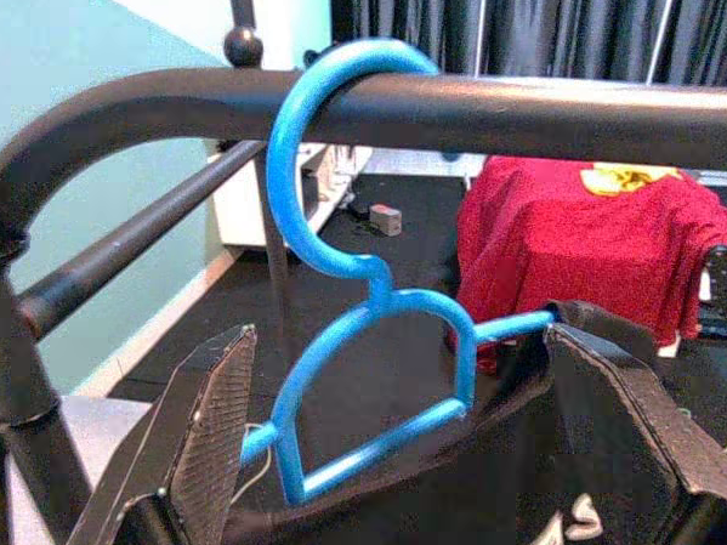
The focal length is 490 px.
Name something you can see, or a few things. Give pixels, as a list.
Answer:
- blue hanger [373,306]

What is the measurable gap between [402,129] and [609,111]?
4.8cm

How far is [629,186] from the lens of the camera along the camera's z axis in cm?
134.4

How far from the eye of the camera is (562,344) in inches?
3.99

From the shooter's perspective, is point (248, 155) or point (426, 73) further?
point (248, 155)

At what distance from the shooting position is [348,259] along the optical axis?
137 mm

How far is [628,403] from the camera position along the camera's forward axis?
7.8 centimetres

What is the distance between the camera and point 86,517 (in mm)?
64

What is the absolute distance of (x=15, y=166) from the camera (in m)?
0.121

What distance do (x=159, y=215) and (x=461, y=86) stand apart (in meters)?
0.158

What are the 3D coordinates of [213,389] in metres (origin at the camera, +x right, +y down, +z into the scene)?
(-0.026, 0.020, 0.085)

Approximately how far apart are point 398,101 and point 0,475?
0.516ft

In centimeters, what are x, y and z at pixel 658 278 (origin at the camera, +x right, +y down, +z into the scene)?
(71.0, 1.5, 119.2)

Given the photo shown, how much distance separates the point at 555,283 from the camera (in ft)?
4.029

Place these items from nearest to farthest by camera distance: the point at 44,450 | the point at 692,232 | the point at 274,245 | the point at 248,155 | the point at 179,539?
1. the point at 179,539
2. the point at 44,450
3. the point at 248,155
4. the point at 274,245
5. the point at 692,232

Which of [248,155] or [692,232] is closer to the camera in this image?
[248,155]

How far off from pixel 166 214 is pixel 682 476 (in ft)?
0.712

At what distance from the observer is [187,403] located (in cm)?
7.9
